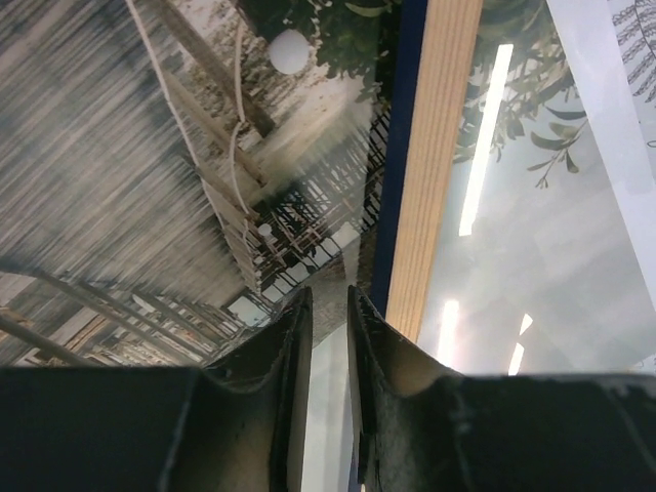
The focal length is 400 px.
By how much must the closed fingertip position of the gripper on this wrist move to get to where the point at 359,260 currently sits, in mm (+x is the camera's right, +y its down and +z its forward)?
(12, -14, 6)

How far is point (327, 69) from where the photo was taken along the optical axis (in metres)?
0.120

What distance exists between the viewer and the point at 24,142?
0.110 meters

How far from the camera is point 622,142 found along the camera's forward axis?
0.155m

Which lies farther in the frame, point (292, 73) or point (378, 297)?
point (378, 297)

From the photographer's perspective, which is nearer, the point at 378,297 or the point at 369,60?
the point at 369,60

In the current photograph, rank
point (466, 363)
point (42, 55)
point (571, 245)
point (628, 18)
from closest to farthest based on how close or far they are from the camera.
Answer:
point (42, 55), point (628, 18), point (571, 245), point (466, 363)

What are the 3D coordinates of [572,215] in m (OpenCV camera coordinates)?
(0.100, -0.013, 0.167)

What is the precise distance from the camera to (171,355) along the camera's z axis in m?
0.156

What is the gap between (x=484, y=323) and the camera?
187 mm

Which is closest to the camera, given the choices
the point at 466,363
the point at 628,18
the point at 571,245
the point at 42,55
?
the point at 42,55

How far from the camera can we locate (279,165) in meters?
0.130

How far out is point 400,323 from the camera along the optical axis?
0.148 metres

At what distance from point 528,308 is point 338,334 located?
0.301 feet

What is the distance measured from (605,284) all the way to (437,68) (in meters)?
0.149

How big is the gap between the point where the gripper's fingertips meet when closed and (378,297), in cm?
1.9

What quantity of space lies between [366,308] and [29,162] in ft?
0.346

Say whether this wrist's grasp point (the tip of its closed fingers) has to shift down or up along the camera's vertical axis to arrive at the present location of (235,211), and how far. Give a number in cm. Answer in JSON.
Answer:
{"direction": "up", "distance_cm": 3.1}

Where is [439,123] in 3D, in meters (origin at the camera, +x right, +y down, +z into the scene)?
(0.030, -0.035, 0.115)

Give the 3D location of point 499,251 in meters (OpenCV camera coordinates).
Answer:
(0.069, 0.002, 0.168)

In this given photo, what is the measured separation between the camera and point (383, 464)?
0.062m

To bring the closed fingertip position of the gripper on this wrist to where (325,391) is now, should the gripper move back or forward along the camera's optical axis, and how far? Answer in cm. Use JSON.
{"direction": "forward", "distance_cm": 3.7}

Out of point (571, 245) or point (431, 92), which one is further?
point (571, 245)

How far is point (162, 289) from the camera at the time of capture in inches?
5.56

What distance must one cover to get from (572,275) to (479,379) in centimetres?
18.0

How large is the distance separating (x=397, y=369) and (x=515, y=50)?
4.40 inches

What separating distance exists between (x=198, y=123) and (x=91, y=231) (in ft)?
0.159
